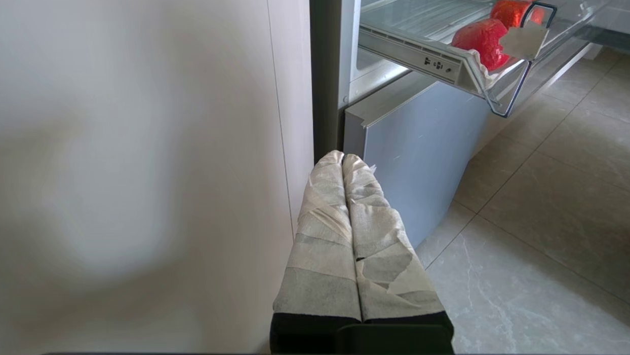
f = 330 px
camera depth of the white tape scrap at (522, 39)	29.1 cm
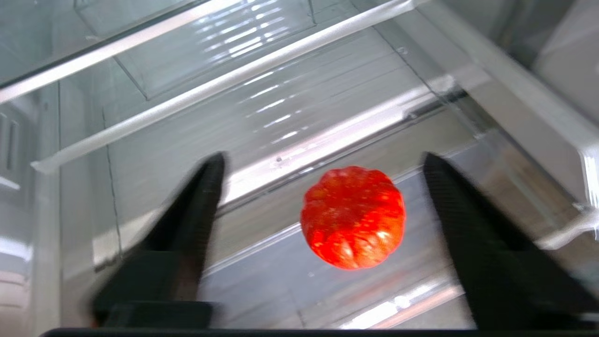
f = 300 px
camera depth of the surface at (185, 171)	33.3 cm
